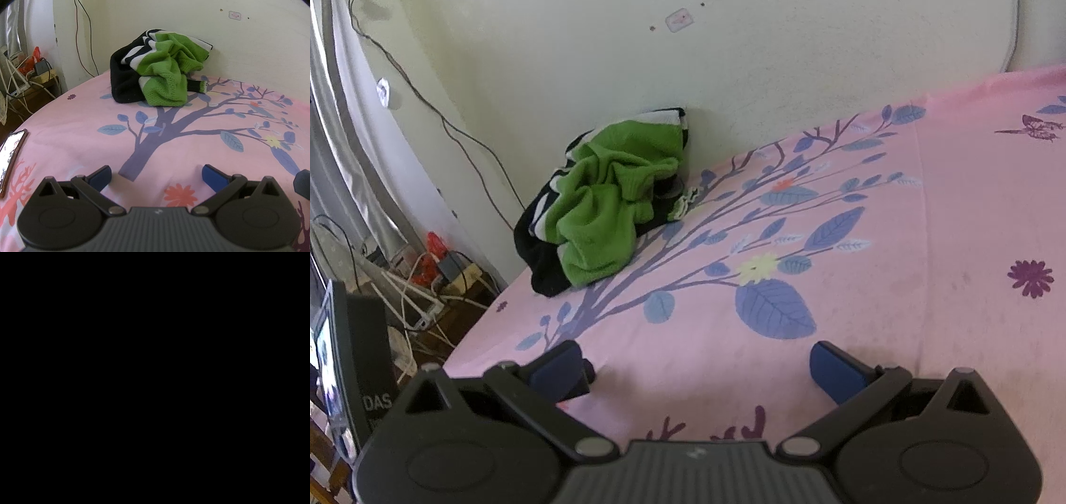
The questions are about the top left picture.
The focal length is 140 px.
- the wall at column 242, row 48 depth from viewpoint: 34 cm.
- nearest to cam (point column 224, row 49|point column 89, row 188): Point column 89, row 188.
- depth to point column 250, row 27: 28 cm.
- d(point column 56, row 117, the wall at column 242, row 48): 55 cm.
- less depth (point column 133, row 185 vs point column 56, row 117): Point column 133, row 185.
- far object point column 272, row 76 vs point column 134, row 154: Point column 272, row 76.
